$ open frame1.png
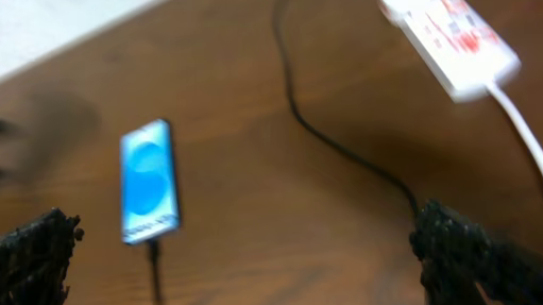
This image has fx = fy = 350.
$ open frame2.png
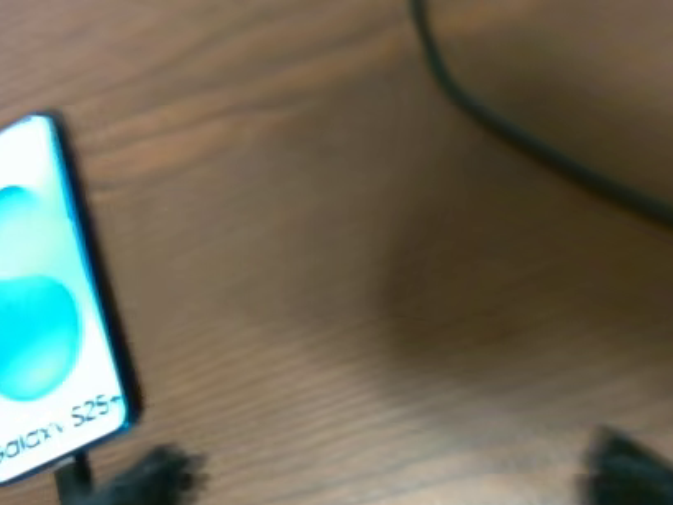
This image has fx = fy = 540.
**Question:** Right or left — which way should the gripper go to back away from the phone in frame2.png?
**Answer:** right

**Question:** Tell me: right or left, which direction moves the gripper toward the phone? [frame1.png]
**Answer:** left

